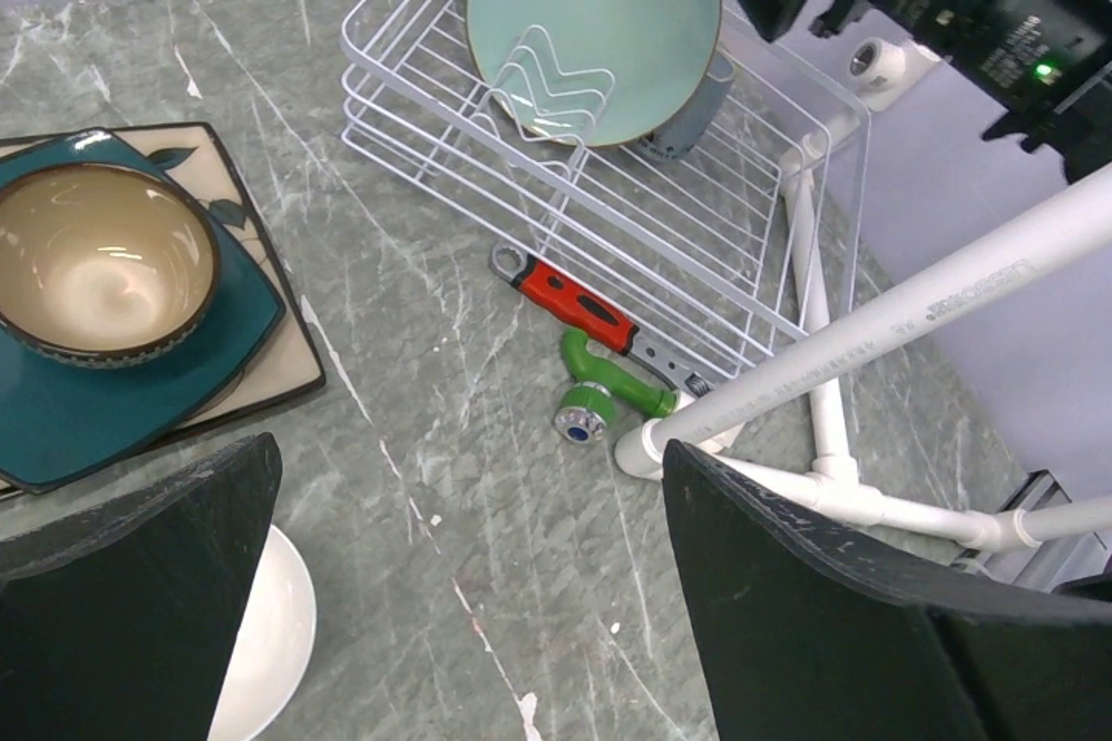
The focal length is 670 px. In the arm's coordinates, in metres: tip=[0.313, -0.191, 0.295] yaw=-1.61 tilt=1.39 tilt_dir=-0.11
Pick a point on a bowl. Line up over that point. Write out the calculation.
Bowl: at (90, 243)
Spot straight below the gripper: (320, 597)
Gap right in the picture ≈ -0.147 m
Gap up in the picture ≈ 0.176 m
Picture right, in the arm's axes = (cos(yaw), sin(yaw)) = (cos(-1.61), sin(-1.61)) = (-0.039, -0.999)
Picture up, in the arm's axes = (-sin(yaw), cos(yaw)) = (0.999, -0.039)
Move = gap right * picture right + gap up * picture up = -0.147 * (-0.039, -0.999) + 0.176 * (0.999, -0.039) = (0.182, 0.140) m
Goal = tip + move = (0.313, -0.191) + (0.182, 0.140) = (0.495, -0.051) m
Length of the move = sqrt(0.182^2 + 0.140^2) = 0.230 m
Lined up before the move (within 0.02 m)? 0.230 >= 0.02, so no
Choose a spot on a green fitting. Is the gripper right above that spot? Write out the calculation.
Green fitting: at (595, 369)
Spot straight below the gripper: (320, 597)
Gap right in the picture ≈ 0.186 m
Gap up in the picture ≈ 0.184 m
Picture right, in the arm's axes = (cos(yaw), sin(yaw)) = (cos(-1.61), sin(-1.61)) = (-0.039, -0.999)
Picture up, in the arm's axes = (-sin(yaw), cos(yaw)) = (0.999, -0.039)
Move = gap right * picture right + gap up * picture up = 0.186 * (-0.039, -0.999) + 0.184 * (0.999, -0.039) = (0.177, -0.193) m
Goal = tip + move = (0.313, -0.191) + (0.177, -0.193) = (0.490, -0.384) m
Length of the move = sqrt(0.177^2 + (-0.193)^2) = 0.262 m
Lined up (within 0.02 m)? 0.262 >= 0.02, so no
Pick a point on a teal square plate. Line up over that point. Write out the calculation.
Teal square plate: at (40, 417)
Spot straight below the gripper: (320, 597)
Gap right in the picture ≈ -0.148 m
Gap up in the picture ≈ 0.082 m
Picture right, in the arm's axes = (cos(yaw), sin(yaw)) = (cos(-1.61), sin(-1.61)) = (-0.039, -0.999)
Picture up, in the arm's axes = (-sin(yaw), cos(yaw)) = (0.999, -0.039)
Move = gap right * picture right + gap up * picture up = -0.148 * (-0.039, -0.999) + 0.082 * (0.999, -0.039) = (0.088, 0.145) m
Goal = tip + move = (0.313, -0.191) + (0.088, 0.145) = (0.401, -0.046) m
Length of the move = sqrt(0.088^2 + 0.145^2) = 0.170 m
Lined up before the move (within 0.02 m)? 0.170 >= 0.02, so no
